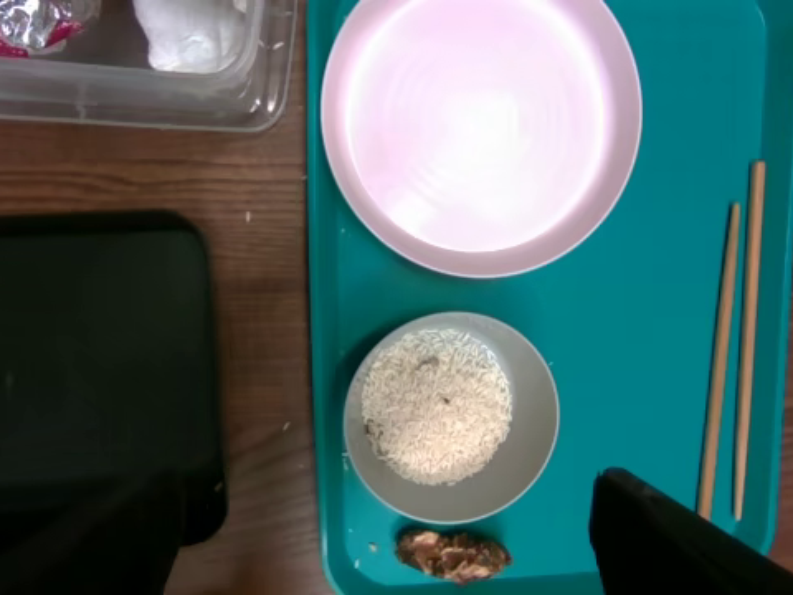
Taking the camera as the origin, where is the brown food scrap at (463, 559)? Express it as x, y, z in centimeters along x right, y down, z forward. [4.6, 16.1, 33.1]
